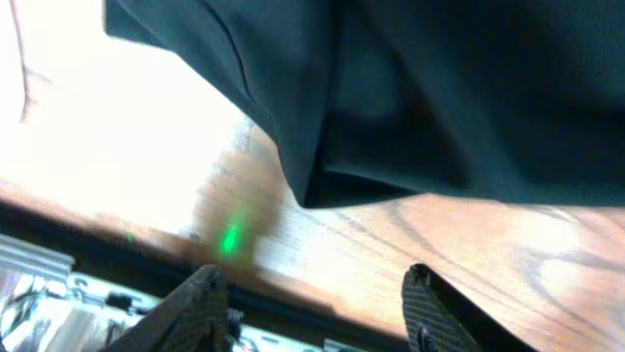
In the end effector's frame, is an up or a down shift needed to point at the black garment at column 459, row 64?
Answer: up
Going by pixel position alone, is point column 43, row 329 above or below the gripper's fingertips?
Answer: Below
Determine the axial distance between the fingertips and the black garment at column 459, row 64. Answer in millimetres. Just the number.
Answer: 69
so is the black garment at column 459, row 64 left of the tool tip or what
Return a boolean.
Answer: False
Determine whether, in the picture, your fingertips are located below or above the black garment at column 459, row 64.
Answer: Below
